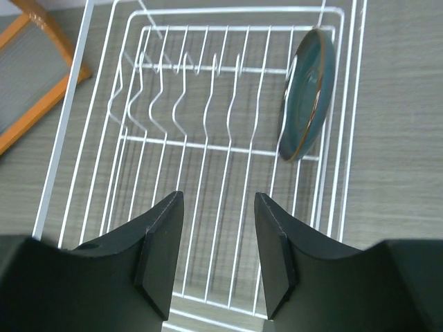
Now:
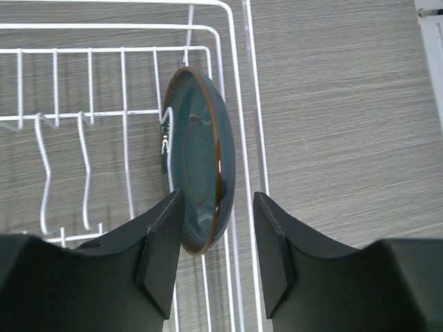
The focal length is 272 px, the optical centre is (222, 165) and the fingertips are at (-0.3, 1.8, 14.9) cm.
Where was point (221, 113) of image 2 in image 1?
[329, 64]
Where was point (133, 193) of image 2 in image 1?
[255, 131]
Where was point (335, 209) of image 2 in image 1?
[432, 180]
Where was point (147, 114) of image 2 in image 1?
[278, 74]
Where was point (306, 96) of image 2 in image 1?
[421, 74]
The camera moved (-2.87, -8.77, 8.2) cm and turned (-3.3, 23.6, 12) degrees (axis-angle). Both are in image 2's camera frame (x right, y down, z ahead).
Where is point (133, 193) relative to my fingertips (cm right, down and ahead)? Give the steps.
In image 1: (255, 131)
Lens distortion: small
With the camera's turn undone = (255, 131) rotated by (3.3, -23.6, -12) degrees = (131, 119)
Shift in y = 119 − 193 = -74 px
Pixels from centre = 119 − 165 = -46 px
Depth = (focal length × move down − pixels from centre × move ahead) ÷ shift = (272 × (-8.77) − (-46) × 8.2) ÷ (-74) = (-2385.44 − (-377.2)) ÷ (-74) = -2008.24 ÷ (-74) = 27.1 cm
Right of the camera = (x − centre x) × depth ÷ focal length = (133 − 222) × 27.1 ÷ 272 = -8.9 cm
Down from the camera = (y − centre y) × depth ÷ focal length = (193 − 165) × 27.1 ÷ 272 = 2.8 cm
From the fingertips = (right, down, depth) − fingertips = (-8.9, 2.8, 27.1) − (-0.3, 1.8, 14.9) = (-8.6, 1.0, 12.2) cm
Is that point where the fingertips would close? no
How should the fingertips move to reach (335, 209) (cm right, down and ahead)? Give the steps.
In image 1: (432, 180)
Lens distortion: small
With the camera's turn undone = (432, 180) rotated by (3.3, -23.6, -12) degrees = (288, 137)
Shift in y = 137 − 209 = -72 px
Pixels from centre = 137 − 165 = -28 px
Depth = (focal length × move down − pixels from centre × move ahead) ÷ shift = (272 × (-8.77) − (-28) × 8.2) ÷ (-72) = (-2385.44 − (-229.6)) ÷ (-72) = -2155.84 ÷ (-72) = 29.9 cm
Right of the camera = (x − centre x) × depth ÷ focal length = (335 − 222) × 29.9 ÷ 272 = 12.4 cm
Down from the camera = (y − centre y) × depth ÷ focal length = (209 − 165) × 29.9 ÷ 272 = 4.8 cm
From the fingertips = (right, down, depth) − fingertips = (12.4, 4.8, 29.9) − (-0.3, 1.8, 14.9) = (12.7, 3.0, 15.0) cm
Is that point where the fingertips would close? no
